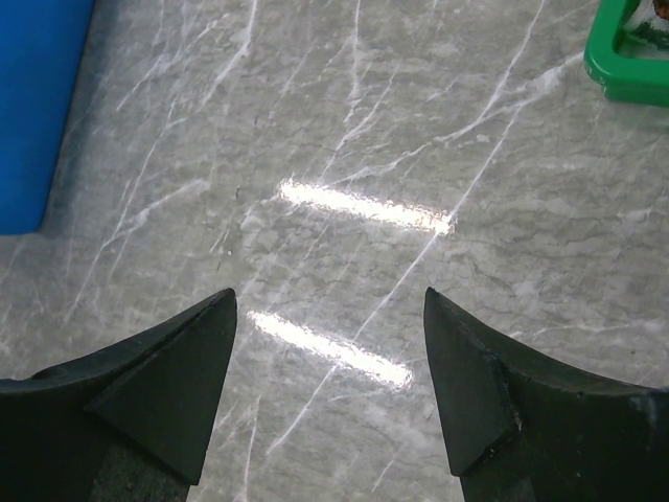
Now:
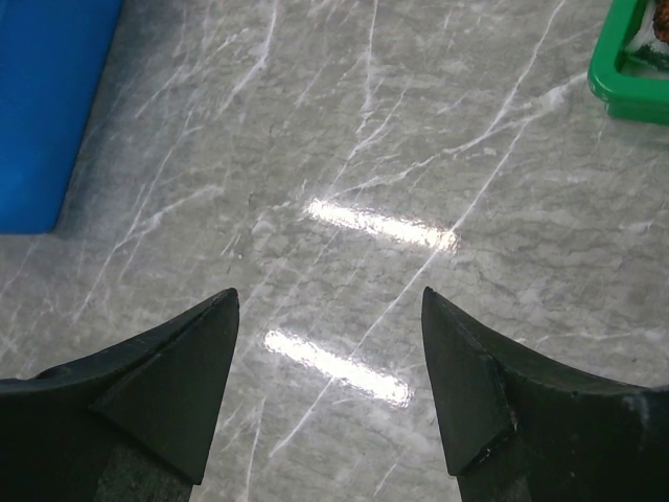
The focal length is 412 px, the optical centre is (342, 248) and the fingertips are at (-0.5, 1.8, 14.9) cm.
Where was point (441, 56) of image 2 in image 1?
[430, 39]
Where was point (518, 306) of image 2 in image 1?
[515, 299]
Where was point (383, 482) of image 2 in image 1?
[380, 478]
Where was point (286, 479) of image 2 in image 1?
[284, 476]
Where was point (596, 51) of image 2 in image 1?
[593, 30]
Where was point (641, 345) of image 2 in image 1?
[640, 337]
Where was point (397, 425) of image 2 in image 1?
[394, 421]
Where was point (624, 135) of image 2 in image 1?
[622, 118]
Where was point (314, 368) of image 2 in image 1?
[308, 365]
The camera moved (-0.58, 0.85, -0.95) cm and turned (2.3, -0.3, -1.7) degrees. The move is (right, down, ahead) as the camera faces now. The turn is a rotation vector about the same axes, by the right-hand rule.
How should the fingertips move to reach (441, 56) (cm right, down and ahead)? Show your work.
Same point in image 1: (430, 39)
Lens distortion: small
Without the rotation = (430, 39) rotated by (-2.3, 0.3, 1.7) degrees = (436, 62)
Parallax in y = 62 - 56 = 6 px, too small to triangulate
Estimated depth ≈ 32.2 cm
Right of the camera = (x - centre x) * depth / focal length = (441 - 342) * 32.2 / 412 = 7.7 cm
Down from the camera = (y - centre y) * depth / focal length = (56 - 248) * 32.2 / 412 = -15.0 cm
Offset = (right, down, depth) - fingertips = (7.7, -15.0, 32.2) - (-0.5, 1.8, 14.9) = (8.2, -16.8, 17.3) cm
Would closing now pinch that exact spot? no
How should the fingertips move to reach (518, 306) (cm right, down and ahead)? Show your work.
Same point in image 1: (515, 299)
Lens distortion: small
Without the rotation = (515, 299) rotated by (-2.3, 0.3, 1.7) degrees = (517, 321)
Parallax in y = 321 - 306 = 15 px
Pixels from centre = 321 - 248 = 73 px
Depth = (focal length * move down - pixels from centre * move ahead) / parallax = (412 * 0.85 - 73 * (-0.95)) / 15 = (350.2 - (-69.35)) / 15 = 419.55 / 15 = 28.0 cm
Right of the camera = (x - centre x) * depth / focal length = (518 - 342) * 28.0 / 412 = 12.0 cm
Down from the camera = (y - centre y) * depth / focal length = (306 - 248) * 28.0 / 412 = 3.9 cm
Offset = (right, down, depth) - fingertips = (12.0, 3.9, 28.0) - (-0.5, 1.8, 14.9) = (12.5, 2.1, 13.1) cm
Would closing now pinch that exact spot? no
